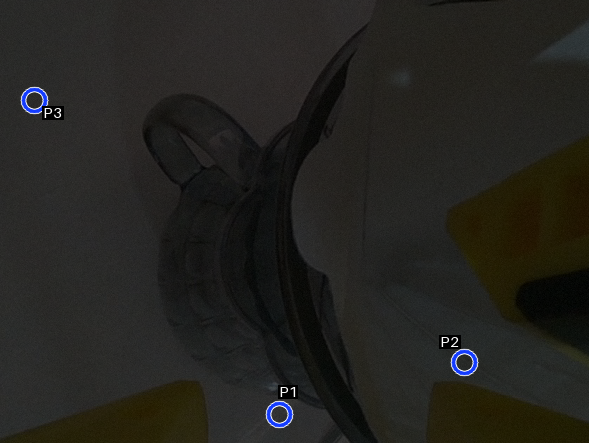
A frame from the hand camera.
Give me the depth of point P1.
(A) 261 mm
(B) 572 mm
A

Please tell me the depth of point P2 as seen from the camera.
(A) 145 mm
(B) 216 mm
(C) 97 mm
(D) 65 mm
A

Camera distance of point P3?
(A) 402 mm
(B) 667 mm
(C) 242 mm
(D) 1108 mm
C

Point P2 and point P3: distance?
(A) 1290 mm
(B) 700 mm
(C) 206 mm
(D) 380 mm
C

